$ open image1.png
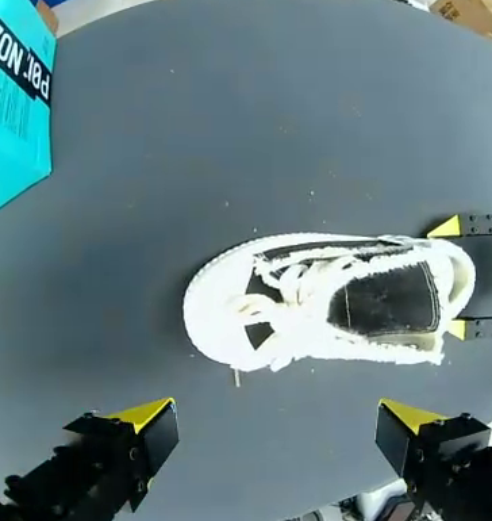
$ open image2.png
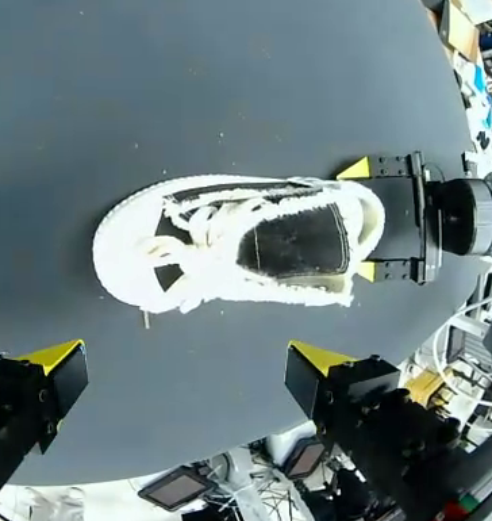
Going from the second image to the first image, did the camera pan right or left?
left
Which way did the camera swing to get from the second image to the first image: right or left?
left
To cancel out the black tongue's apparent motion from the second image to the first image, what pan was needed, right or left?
right
